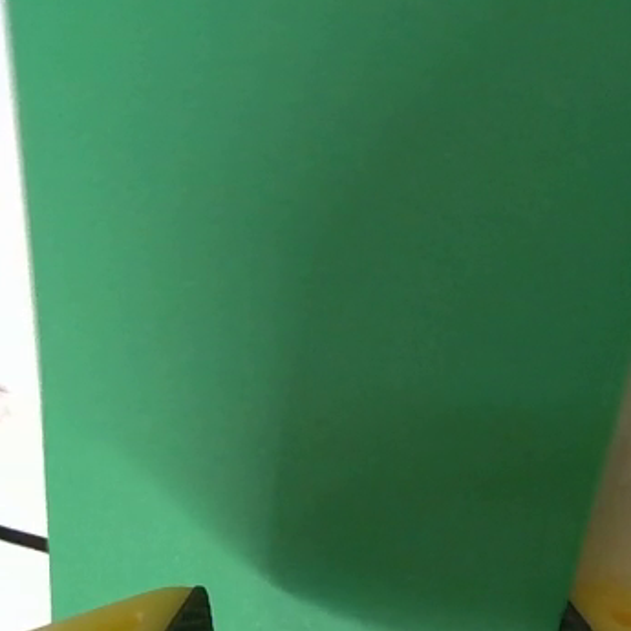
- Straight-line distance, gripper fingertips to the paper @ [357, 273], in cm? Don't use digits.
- four centimetres
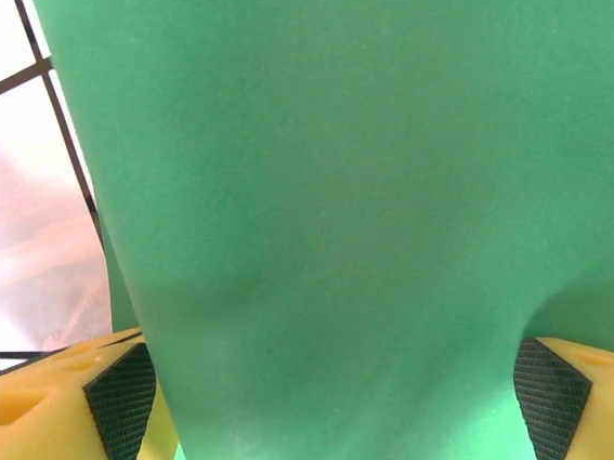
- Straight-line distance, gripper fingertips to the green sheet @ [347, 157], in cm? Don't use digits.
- five centimetres
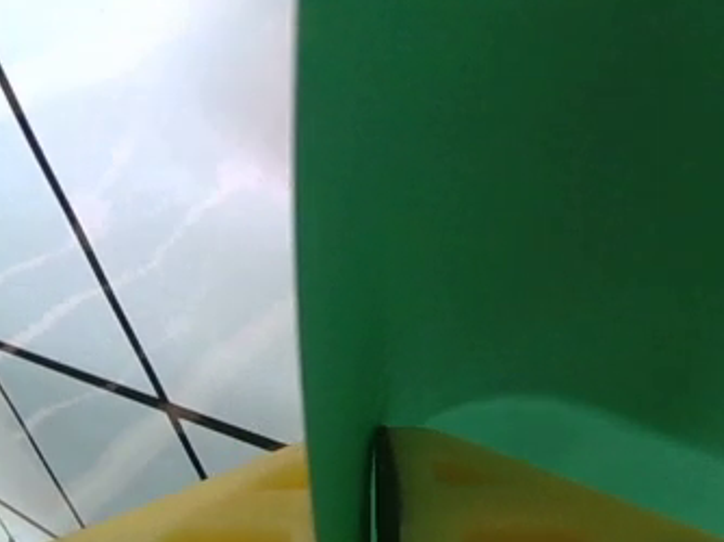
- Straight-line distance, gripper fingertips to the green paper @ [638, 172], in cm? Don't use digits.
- four centimetres
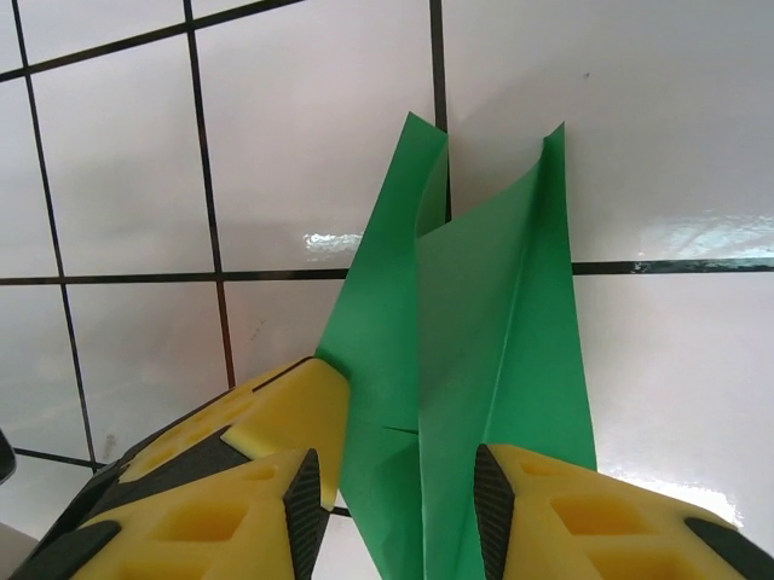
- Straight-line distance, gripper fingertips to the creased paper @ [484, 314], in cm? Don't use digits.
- six centimetres
